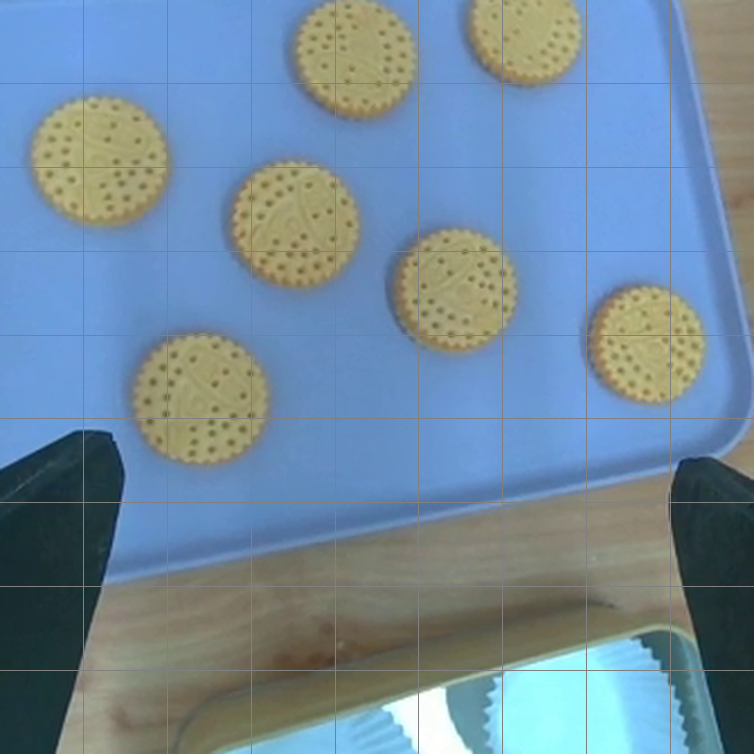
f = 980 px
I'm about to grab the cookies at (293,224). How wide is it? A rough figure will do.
roughly 2 inches
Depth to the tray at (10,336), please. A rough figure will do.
roughly 13 inches
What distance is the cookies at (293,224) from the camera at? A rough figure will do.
roughly 14 inches
